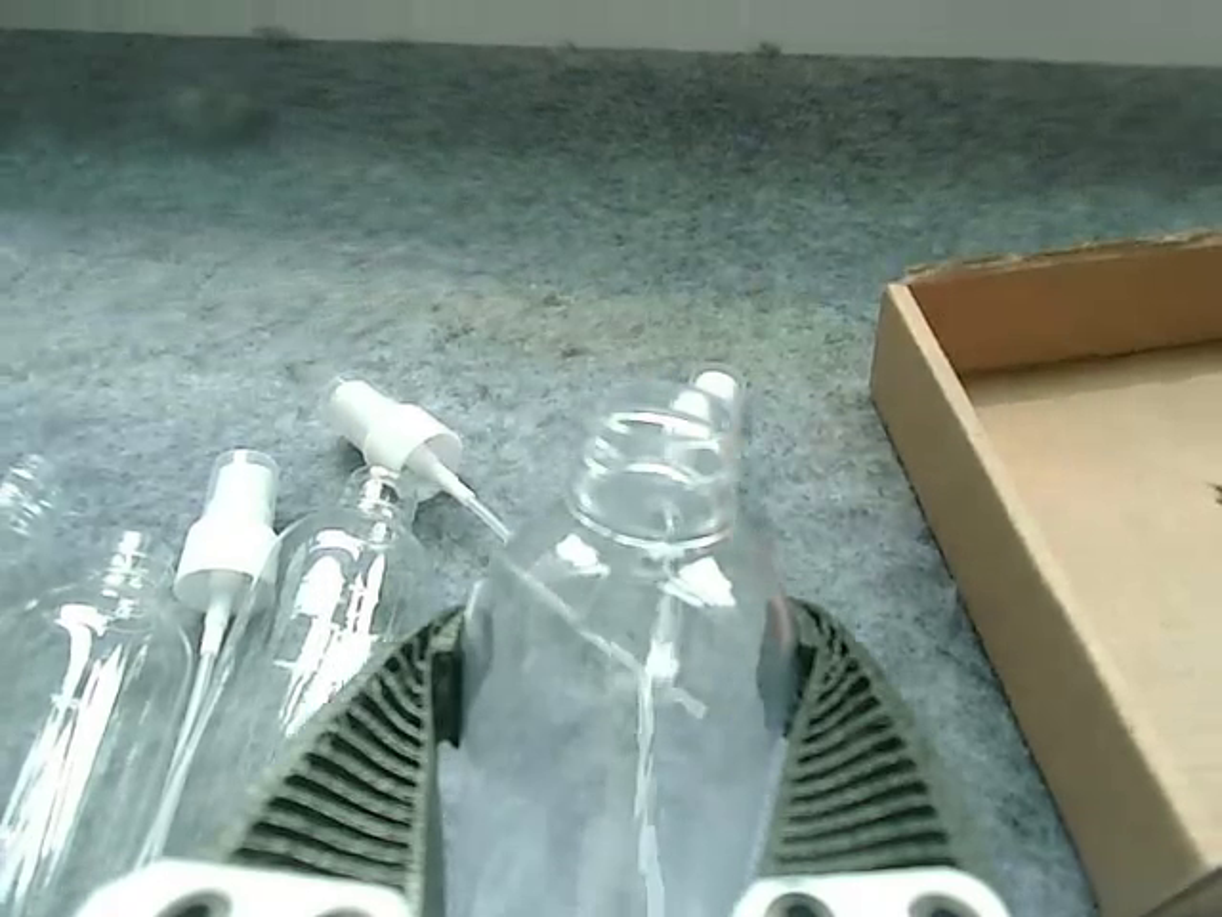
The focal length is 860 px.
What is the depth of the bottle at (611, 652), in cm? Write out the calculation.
Real span ≈ 4.4 cm
Opposite edges: (465, 646), (791, 660)
Span in pixels = √((791 - 465)² + (660 - 646)²) = 326 px
Depth = focal length × real span / span in pixels = 860 × 4.4 / 326 = 11.6 cm
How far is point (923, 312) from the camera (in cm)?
24.2
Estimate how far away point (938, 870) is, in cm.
7.8
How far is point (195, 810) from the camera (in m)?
0.192
